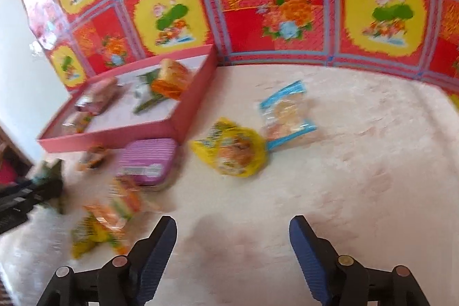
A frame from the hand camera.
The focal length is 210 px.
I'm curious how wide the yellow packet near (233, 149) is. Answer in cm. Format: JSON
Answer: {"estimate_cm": 4.9}
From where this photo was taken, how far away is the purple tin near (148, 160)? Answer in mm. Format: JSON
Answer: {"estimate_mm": 160}
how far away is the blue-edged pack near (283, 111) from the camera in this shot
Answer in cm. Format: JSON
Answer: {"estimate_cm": 16.5}
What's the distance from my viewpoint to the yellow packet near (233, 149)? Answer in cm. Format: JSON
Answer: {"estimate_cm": 14.8}
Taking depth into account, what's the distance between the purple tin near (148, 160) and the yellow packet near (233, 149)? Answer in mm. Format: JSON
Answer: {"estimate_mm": 71}
